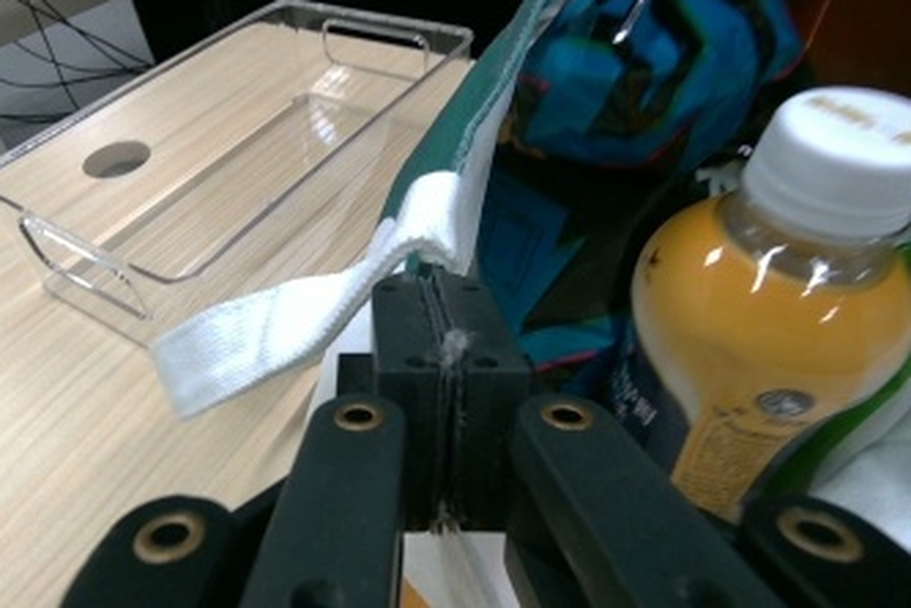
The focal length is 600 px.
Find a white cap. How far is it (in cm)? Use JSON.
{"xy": [854, 149], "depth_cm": 10.8}
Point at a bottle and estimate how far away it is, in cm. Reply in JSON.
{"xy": [775, 299], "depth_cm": 12.5}
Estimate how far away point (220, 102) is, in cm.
49.1
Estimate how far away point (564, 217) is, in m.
0.194
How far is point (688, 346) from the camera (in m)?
0.136
